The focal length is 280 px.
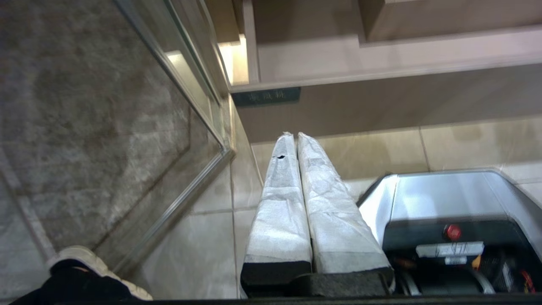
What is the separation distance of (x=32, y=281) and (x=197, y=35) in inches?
22.99

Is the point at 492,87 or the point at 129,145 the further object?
the point at 129,145

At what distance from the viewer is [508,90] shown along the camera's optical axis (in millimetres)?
416

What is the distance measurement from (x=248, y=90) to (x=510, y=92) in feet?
1.366

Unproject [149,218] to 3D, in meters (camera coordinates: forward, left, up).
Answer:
(0.588, 0.250, -0.132)

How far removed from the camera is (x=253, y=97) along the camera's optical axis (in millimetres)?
348

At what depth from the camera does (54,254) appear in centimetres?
56.5

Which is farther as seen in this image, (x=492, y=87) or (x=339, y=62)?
(x=339, y=62)

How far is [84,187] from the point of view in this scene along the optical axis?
0.602 meters

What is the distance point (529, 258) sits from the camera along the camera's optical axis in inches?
18.98

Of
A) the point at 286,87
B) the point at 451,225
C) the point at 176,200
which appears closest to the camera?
the point at 286,87

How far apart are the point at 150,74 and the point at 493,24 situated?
2.488 feet

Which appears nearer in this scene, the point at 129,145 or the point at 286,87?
the point at 286,87

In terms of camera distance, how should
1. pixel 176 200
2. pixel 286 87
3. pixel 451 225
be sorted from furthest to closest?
pixel 176 200
pixel 451 225
pixel 286 87

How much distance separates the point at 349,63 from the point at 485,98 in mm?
237

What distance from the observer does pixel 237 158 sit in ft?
2.138

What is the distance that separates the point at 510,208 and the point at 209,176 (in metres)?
0.590

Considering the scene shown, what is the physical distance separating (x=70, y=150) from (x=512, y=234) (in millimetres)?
912

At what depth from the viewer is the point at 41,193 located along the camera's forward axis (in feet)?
1.951

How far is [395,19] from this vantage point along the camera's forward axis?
485 mm

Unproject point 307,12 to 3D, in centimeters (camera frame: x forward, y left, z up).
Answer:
(56.7, -8.5, 29.8)

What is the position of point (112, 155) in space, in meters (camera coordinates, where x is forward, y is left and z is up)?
(0.625, 0.349, 0.002)

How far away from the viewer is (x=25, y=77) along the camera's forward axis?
665mm
